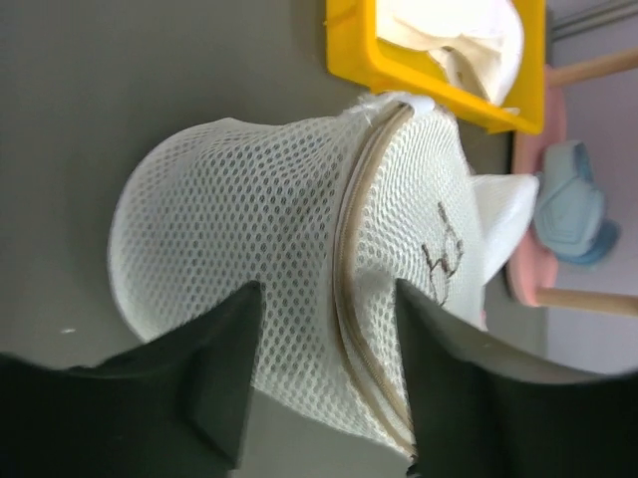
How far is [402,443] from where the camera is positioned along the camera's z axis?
0.516 ft

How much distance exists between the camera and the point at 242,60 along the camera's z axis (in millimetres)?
285

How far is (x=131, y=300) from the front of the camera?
0.648ft

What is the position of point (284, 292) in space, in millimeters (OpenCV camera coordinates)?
(-16, 21, 154)

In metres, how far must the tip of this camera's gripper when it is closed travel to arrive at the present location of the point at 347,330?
0.017

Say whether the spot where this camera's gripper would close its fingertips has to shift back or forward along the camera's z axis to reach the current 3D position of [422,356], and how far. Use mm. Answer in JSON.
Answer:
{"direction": "back", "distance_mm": 46}

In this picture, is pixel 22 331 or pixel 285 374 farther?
pixel 22 331

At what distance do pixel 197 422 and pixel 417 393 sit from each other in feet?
0.202

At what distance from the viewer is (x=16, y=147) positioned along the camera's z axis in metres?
0.198

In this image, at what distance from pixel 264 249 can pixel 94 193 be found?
0.129 metres

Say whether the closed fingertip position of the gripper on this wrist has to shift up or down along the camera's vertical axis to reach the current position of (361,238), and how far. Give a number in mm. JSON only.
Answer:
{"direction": "up", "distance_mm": 20}

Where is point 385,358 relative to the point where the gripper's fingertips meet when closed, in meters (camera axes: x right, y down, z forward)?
(0.023, 0.028, 0.006)

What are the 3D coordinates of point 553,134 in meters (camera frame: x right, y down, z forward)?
(0.393, -0.179, 0.659)

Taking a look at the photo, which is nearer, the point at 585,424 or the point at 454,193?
the point at 585,424

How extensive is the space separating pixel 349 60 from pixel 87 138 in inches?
8.05

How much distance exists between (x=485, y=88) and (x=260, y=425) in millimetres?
430

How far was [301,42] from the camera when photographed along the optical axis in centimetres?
32.1

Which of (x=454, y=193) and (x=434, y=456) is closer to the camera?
(x=434, y=456)

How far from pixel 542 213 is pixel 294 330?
54.3 cm

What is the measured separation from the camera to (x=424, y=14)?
0.387 m

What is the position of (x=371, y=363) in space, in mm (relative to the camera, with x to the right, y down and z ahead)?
(18, 48, 149)

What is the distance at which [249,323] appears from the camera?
0.412 feet

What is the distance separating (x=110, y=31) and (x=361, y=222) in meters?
0.197

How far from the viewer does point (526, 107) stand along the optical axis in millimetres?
533

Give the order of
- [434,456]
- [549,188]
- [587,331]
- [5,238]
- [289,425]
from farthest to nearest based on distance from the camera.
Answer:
[587,331] > [549,188] > [289,425] > [5,238] > [434,456]

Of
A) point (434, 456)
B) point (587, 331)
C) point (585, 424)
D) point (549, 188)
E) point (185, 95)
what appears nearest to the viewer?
point (585, 424)

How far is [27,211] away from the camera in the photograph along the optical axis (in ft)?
0.663
